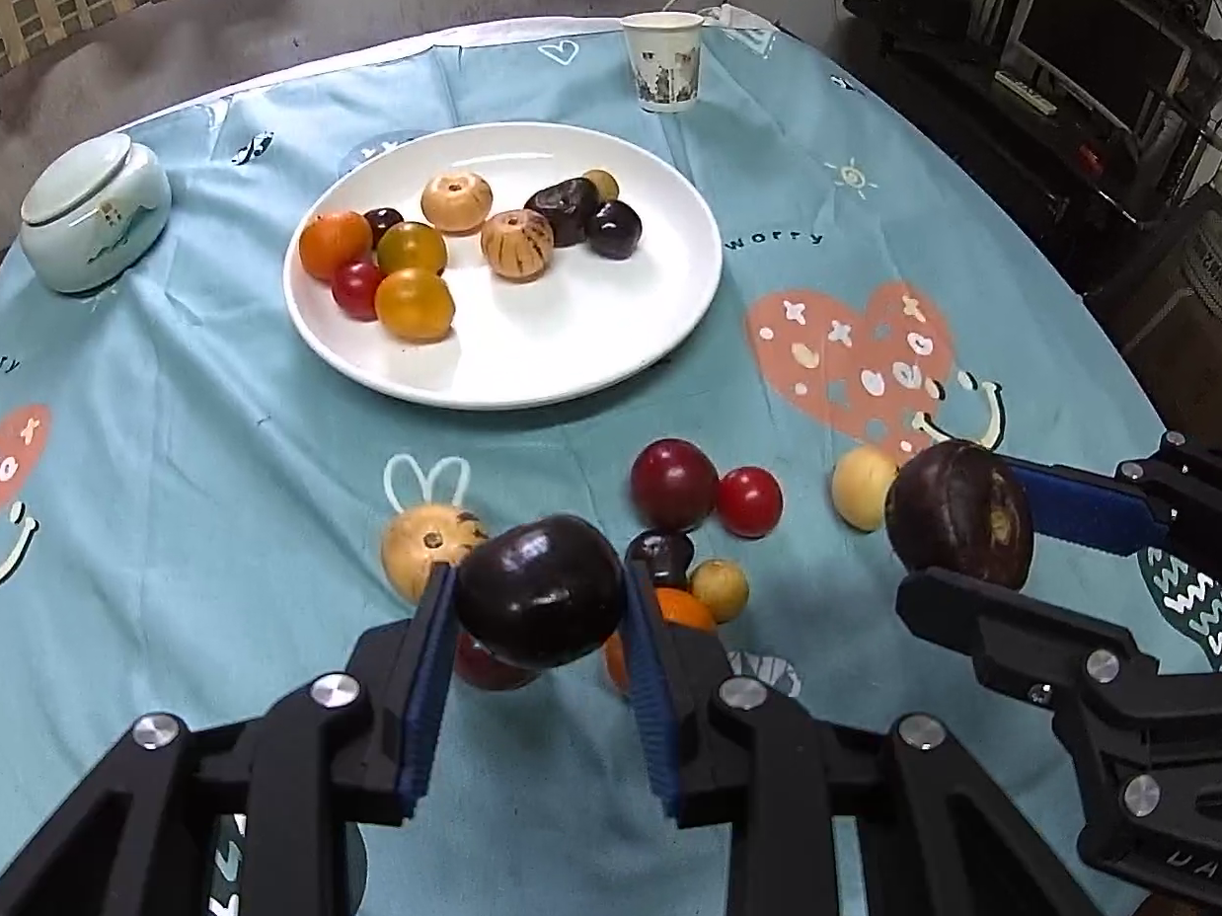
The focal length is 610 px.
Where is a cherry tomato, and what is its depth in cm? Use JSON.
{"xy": [750, 500], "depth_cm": 25.0}
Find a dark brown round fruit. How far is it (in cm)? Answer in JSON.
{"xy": [960, 511], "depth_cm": 10.2}
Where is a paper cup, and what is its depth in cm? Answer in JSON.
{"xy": [662, 60], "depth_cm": 42.9}
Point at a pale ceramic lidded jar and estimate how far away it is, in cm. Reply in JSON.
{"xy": [93, 209], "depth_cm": 33.3}
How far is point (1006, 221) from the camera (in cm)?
39.2
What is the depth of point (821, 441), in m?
0.288
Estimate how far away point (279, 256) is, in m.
0.375
